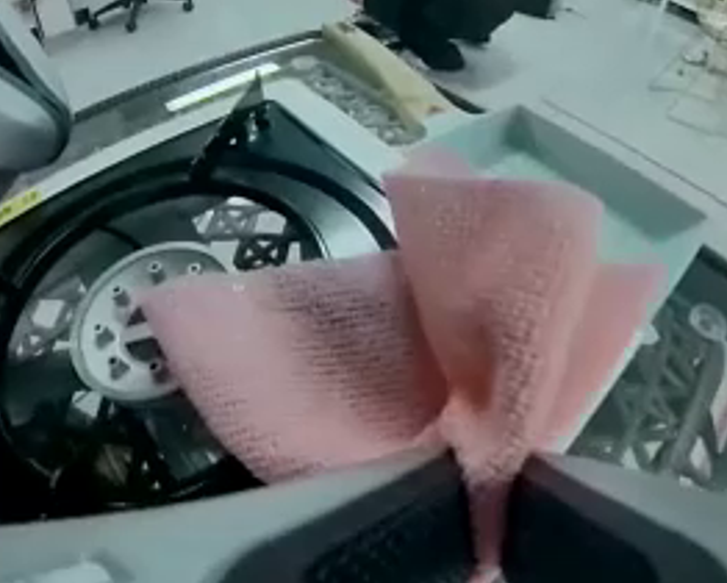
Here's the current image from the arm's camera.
point (475, 384)/point (628, 37) farther from lens: point (628, 37)
point (134, 351) camera range (cm): 16.1
sensor-to-point (417, 76) distance (cm): 32.5
point (514, 451) depth estimate (cm): 7.6
Euclidean point (586, 292)–point (417, 76) (cm): 30.8
point (628, 37) to point (536, 534) dist (cm): 332.9
point (536, 534) distance to camera (cm): 6.8
